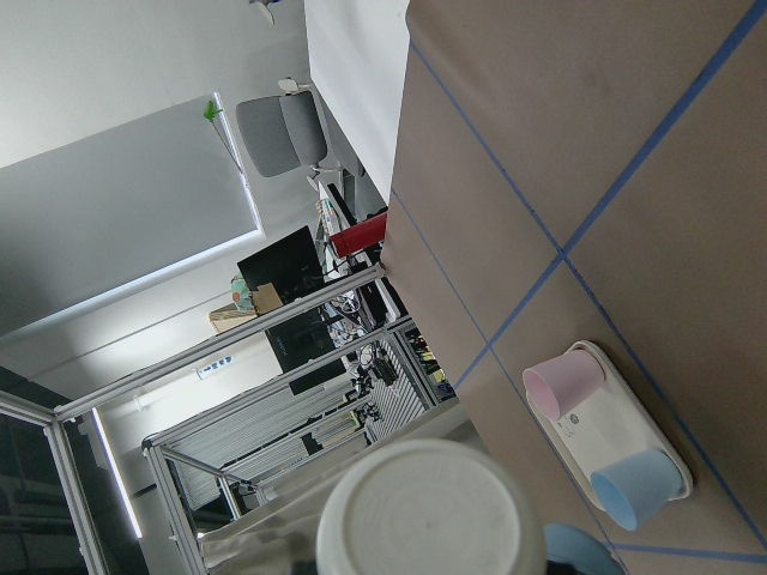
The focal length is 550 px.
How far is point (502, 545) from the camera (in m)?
0.168
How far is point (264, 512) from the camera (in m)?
1.869
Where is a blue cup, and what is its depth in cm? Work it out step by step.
Position in the image: (635, 485)
Edges: (604, 506), (675, 465)
Size in pixels = √((675 - 604)² + (506 - 465)²) = 82 px
Actual size ≈ 10.3 cm
Distance from the camera = focal length × actual size / size in pixels = 550 × 10.3 / 82 = 69.1 cm
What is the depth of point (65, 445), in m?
1.345
